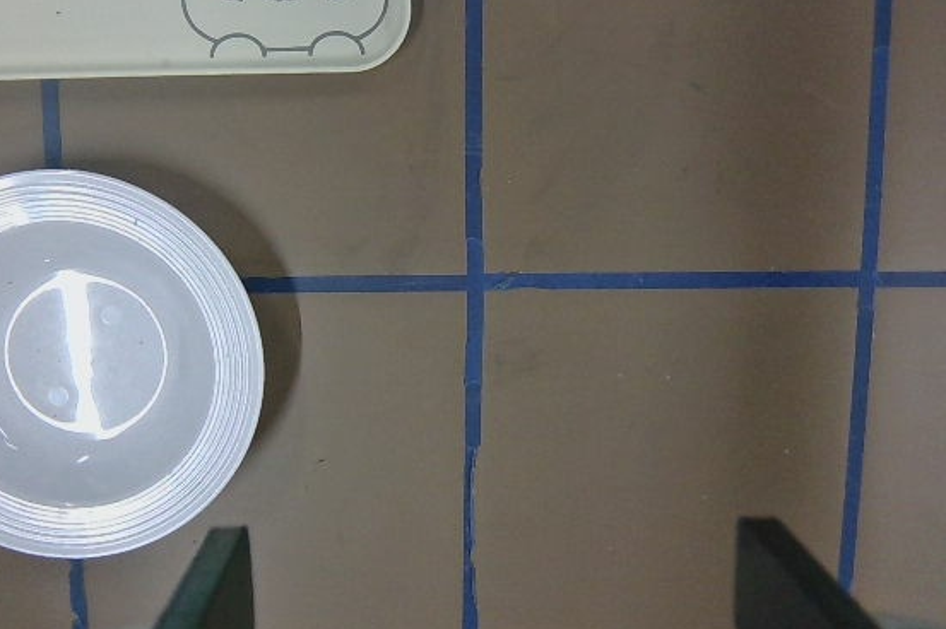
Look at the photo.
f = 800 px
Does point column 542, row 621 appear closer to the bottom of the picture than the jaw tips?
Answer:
yes
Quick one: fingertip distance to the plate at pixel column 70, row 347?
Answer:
15.0 inches
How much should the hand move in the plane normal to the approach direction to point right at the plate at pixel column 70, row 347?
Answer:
left by 8.8 inches, down by 1.3 inches
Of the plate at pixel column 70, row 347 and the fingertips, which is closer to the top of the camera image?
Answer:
the plate at pixel column 70, row 347
